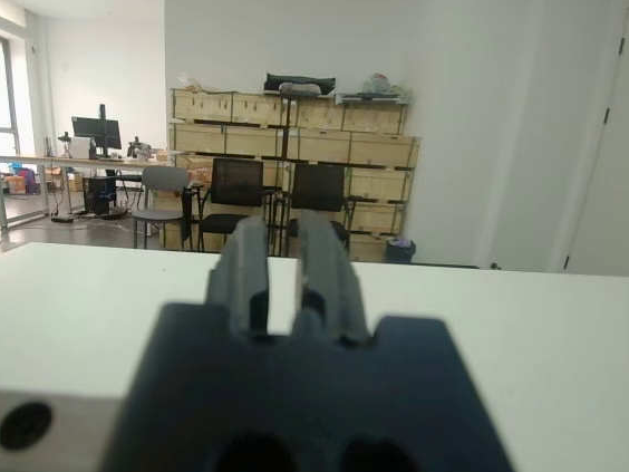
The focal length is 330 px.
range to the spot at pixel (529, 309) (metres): 0.52
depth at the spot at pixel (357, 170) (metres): 2.76
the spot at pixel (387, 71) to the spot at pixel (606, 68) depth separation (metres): 0.63
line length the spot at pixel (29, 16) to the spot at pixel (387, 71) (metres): 4.72
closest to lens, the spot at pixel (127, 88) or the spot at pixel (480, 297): spot at pixel (480, 297)
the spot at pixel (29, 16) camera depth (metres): 3.98
